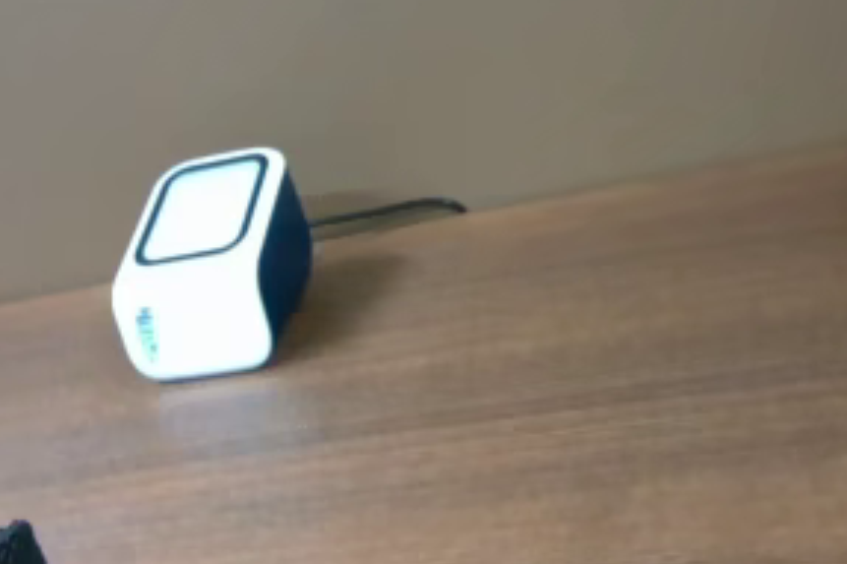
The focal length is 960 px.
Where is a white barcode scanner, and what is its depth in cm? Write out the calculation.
Location: (213, 270)
Endpoints: (117, 281), (312, 248)
Span in pixels = sqrt((312 - 117)^2 + (281 - 248)^2) = 198 px
Real span ≈ 11.5 cm
Distance from the camera = focal length * real span / span in pixels = 960 * 11.5 / 198 = 55.8 cm
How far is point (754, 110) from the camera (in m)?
0.60
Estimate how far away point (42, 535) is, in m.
0.44
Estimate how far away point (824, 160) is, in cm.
58.2
